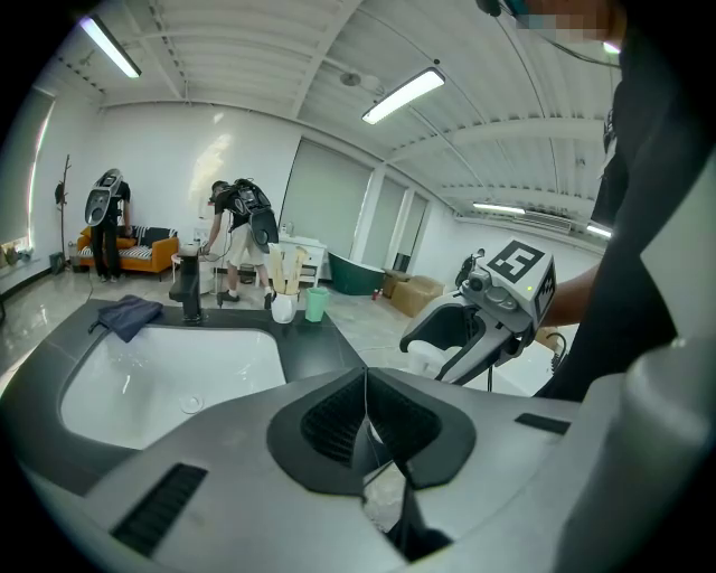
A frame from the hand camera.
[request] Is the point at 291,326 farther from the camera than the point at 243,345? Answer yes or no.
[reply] Yes
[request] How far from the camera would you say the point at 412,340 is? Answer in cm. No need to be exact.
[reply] 20 cm
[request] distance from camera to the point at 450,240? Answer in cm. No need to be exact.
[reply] 468 cm
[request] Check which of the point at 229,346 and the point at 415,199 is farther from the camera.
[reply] The point at 415,199
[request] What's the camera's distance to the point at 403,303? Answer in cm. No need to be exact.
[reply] 299 cm
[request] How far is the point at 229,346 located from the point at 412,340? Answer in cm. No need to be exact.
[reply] 41 cm
